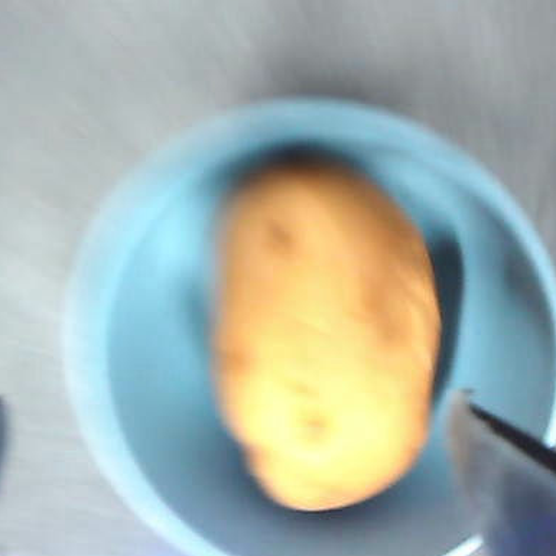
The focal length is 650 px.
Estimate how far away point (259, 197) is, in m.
0.172
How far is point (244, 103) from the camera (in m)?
0.212
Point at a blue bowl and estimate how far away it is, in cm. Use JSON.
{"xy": [142, 288], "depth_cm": 18.9}
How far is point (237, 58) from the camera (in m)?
0.209
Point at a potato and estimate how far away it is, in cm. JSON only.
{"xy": [328, 306], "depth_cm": 15.5}
